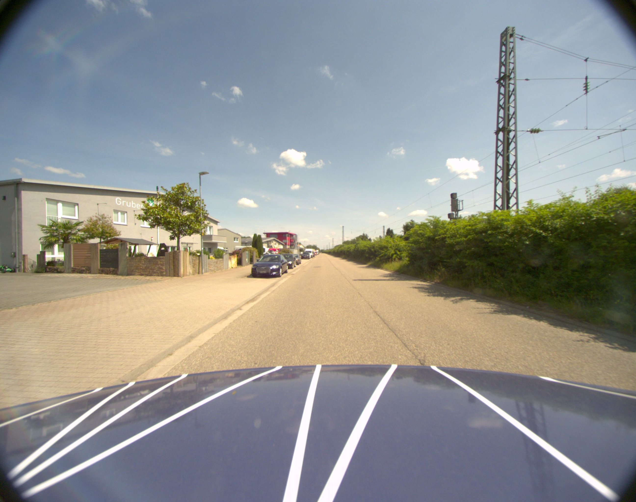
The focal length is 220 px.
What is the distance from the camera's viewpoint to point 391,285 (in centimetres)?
1028

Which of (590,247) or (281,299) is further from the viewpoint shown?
(281,299)

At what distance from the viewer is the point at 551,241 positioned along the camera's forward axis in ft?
18.2

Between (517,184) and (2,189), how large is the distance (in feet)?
99.4

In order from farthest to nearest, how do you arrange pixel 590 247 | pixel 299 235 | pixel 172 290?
pixel 299 235 > pixel 172 290 > pixel 590 247

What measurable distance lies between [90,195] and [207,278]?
1440 cm

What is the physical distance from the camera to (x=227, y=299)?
7965 mm

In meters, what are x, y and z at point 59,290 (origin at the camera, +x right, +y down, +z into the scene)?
(-10.56, 1.50, 9.06)

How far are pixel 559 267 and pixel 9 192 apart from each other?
28.6m

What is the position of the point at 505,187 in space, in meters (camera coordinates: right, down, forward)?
(8.00, -2.83, 9.57)

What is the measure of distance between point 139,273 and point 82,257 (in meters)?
4.33

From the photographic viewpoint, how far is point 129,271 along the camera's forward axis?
13088mm

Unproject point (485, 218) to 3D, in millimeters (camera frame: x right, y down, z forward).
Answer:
(5747, -1221, 7702)

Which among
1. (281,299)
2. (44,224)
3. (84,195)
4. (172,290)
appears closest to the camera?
(281,299)

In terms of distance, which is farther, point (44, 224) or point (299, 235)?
point (299, 235)

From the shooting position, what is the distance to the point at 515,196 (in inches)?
383

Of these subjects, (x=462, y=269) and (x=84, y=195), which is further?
(x=84, y=195)

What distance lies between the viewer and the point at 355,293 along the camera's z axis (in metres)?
8.72

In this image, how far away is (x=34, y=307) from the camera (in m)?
6.33

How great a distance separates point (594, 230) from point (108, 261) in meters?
20.5

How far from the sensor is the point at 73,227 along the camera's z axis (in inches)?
579

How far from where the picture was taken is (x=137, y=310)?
627cm

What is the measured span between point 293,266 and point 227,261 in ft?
19.1
